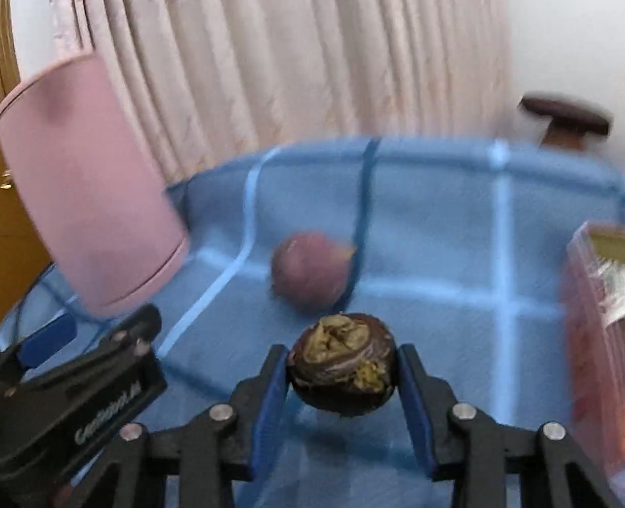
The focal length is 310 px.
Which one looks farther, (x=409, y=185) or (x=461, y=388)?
(x=409, y=185)

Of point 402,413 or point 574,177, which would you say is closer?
point 402,413

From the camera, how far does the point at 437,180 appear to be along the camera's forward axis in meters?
0.210

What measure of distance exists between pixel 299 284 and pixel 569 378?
0.160 m

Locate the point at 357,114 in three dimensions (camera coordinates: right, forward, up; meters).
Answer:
(0.173, 1.173, 0.573)

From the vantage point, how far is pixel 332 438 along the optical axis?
4.96 inches

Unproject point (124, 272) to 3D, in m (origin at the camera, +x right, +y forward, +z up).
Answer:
(-0.164, 0.235, -0.013)

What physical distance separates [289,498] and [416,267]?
157 millimetres

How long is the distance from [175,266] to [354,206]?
0.566 feet

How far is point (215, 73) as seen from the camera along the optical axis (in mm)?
770

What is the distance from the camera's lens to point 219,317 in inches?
8.19

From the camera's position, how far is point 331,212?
9.47 inches

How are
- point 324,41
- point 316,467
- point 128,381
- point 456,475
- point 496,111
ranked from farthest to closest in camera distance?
1. point 496,111
2. point 324,41
3. point 316,467
4. point 128,381
5. point 456,475

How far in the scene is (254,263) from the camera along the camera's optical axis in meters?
0.254

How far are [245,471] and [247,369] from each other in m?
0.112

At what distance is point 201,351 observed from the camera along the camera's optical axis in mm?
185

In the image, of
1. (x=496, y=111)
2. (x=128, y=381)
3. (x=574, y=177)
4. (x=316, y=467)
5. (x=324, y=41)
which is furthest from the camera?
(x=496, y=111)

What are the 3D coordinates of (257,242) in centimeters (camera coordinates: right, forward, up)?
(-4.8, 26.7, 1.0)

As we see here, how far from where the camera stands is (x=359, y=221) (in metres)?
0.230

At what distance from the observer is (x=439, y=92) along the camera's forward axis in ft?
4.401

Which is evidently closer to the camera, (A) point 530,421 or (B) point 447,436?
(B) point 447,436

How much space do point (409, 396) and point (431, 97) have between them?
1591 mm

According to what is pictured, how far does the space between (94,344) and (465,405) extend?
27.9cm
